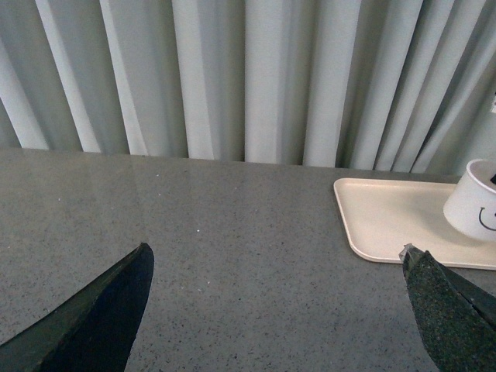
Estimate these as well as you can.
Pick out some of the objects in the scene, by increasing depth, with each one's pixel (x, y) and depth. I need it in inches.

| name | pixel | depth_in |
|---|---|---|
| white cup | [470, 208] | 15.5 |
| beige tray | [380, 217] | 20.3 |

